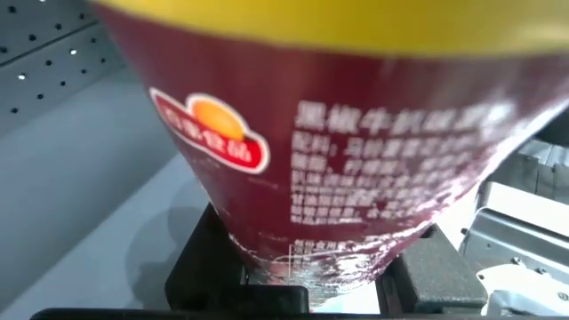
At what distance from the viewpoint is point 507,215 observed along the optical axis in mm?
365

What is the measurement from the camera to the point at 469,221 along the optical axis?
39.4 centimetres

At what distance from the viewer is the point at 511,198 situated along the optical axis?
379 millimetres

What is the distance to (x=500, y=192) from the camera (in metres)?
0.39

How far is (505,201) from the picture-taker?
1.233 ft

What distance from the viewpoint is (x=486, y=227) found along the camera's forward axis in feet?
1.25

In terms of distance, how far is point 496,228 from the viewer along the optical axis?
374 millimetres
